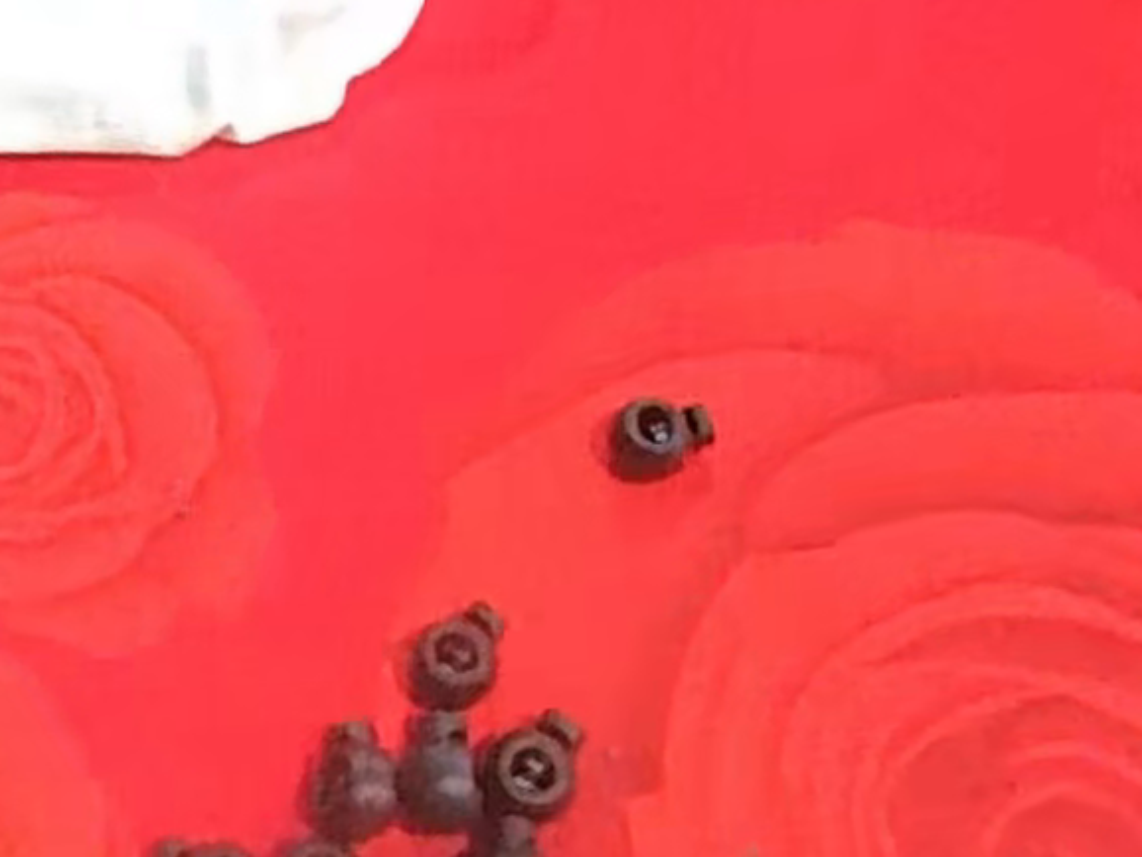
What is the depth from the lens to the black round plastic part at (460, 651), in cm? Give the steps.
Opposite edges: (461, 608), (461, 712)
Physical span across the line of sight ≈ 1.8 cm
Span in the image = 712 - 608 = 104 px
Focal length ≈ 1530 px
Distance from the camera = focal length * physical span / span in the image = 1530 * 1.8 / 104 = 26.5 cm
